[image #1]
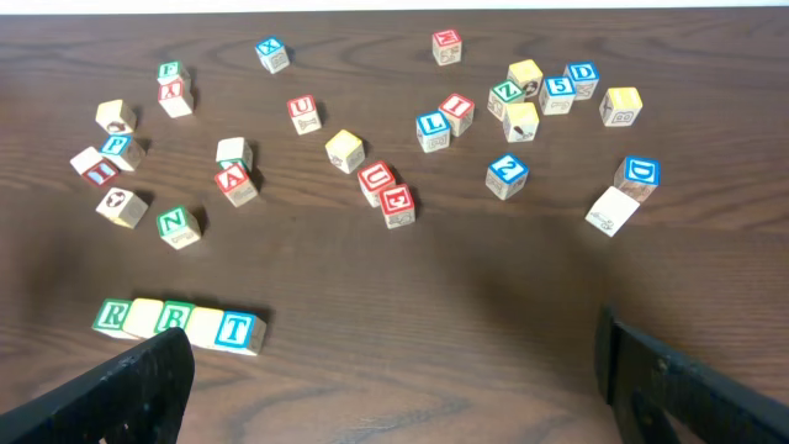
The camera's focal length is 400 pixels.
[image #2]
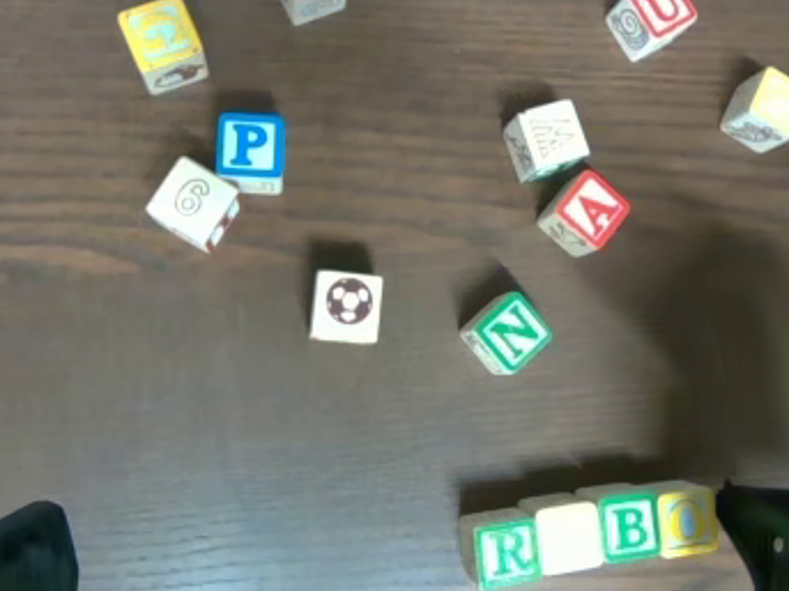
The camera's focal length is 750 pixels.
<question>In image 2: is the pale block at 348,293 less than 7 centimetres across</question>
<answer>Yep.</answer>
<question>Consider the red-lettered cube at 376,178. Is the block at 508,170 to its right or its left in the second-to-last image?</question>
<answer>right</answer>
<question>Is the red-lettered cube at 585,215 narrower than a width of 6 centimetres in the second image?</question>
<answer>Yep.</answer>
